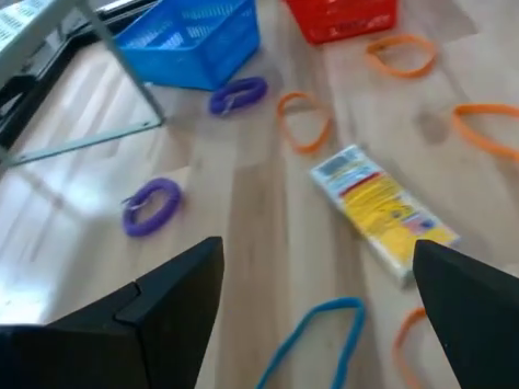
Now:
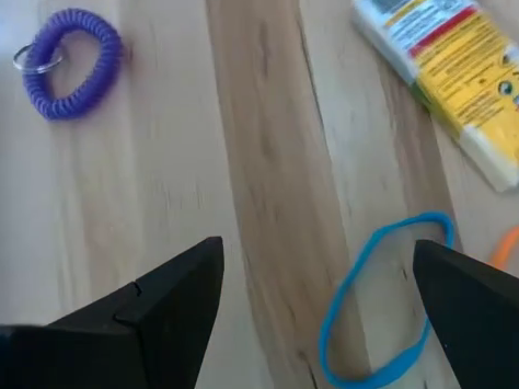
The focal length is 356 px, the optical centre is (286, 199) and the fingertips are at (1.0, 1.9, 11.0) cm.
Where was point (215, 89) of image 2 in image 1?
[228, 221]
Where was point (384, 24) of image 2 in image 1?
[326, 181]
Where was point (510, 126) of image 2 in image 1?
[398, 237]
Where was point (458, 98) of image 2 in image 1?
[367, 220]
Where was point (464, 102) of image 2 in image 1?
[370, 222]
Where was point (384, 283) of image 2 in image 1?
[314, 350]
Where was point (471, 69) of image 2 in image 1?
[375, 203]
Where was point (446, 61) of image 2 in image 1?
[360, 199]
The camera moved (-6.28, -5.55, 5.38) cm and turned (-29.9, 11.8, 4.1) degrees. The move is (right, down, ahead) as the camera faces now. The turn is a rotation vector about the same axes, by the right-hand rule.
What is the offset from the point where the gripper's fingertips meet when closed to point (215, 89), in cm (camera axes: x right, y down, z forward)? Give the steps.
Match in image 1: (228, 221)
Lens distortion: small
With the camera's turn undone = (228, 221) rotated by (29.9, -11.8, -4.1) degrees = (130, 25)
Shift in x = 130 - 215 = -85 px
Pixels from centre = 130 - 286 = -156 px
Depth = (focal length * move right - pixels from centre * move ahead) / shift = (356 * (-6.28) - (-156) * 5.38) / (-85) = (-2235.68 - (-839.28)) / (-85) = -1396.4 / (-85) = 16.4 cm
Right of the camera = (x - centre x) * depth / focal length = (215 - 286) * 16.4 / 356 = -3.3 cm
Down from the camera = (y - centre y) * depth / focal length = (89 - 199) * 16.4 / 356 = -5.1 cm
Offset = (right, down, depth) - fingertips = (-3.3, -5.1, 16.4) - (1.0, 1.9, 11.0) = (-4.3, -7.0, 5.4) cm
Between the fingers? no
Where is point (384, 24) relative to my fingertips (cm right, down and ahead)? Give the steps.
Match in image 1: (326, 181)
Lens distortion: small
With the camera's turn undone = (326, 181) rotated by (29.9, -11.8, -4.1) degrees = (242, -31)
Shift in x = 242 - 384 = -142 px
Pixels from centre = 242 - 286 = -44 px
Depth = (focal length * move right - pixels from centre * move ahead) / shift = (356 * (-6.28) - (-44) * 5.38) / (-142) = (-2235.68 - (-236.72)) / (-142) = -1998.96 / (-142) = 14.1 cm
Right of the camera = (x - centre x) * depth / focal length = (384 - 286) * 14.1 / 356 = 3.9 cm
Down from the camera = (y - centre y) * depth / focal length = (24 - 199) * 14.1 / 356 = -6.9 cm
Offset = (right, down, depth) - fingertips = (3.9, -6.9, 14.1) - (1.0, 1.9, 11.0) = (2.9, -8.8, 3.1) cm
Between the fingers? no
